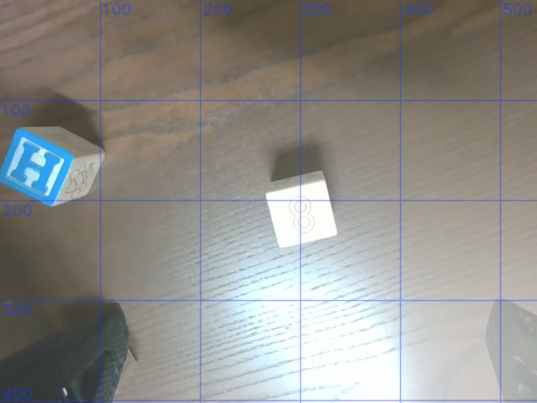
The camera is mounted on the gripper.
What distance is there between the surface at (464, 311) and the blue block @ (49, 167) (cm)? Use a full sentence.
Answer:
The actual distance between the surface at (464, 311) and the blue block @ (49, 167) is close to 24.5 centimetres.
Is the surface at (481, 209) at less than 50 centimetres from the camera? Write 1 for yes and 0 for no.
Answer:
1
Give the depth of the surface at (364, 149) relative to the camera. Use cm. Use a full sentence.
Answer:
The z-distance from the camera to the surface at (364, 149) is 19.9 centimetres.
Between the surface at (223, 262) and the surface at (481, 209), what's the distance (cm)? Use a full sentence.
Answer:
Measured in 3D, the distance from the surface at (223, 262) to the surface at (481, 209) is 15.4 centimetres.
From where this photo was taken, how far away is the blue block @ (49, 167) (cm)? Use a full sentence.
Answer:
The blue block @ (49, 167) appears at a camera distance of 18.7 centimetres.
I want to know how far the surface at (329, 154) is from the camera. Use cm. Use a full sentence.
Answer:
From the viewpoint of this photo, the surface at (329, 154) is 20.2 centimetres away.
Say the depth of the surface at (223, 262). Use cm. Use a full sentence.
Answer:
Looking through the camera, the surface at (223, 262) is about 22.1 centimetres away.
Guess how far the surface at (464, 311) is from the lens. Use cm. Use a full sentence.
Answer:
From the viewpoint of this photo, the surface at (464, 311) is 21.3 centimetres away.
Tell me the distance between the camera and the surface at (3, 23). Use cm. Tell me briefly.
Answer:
The scene depth at the surface at (3, 23) is 20.4 centimetres.
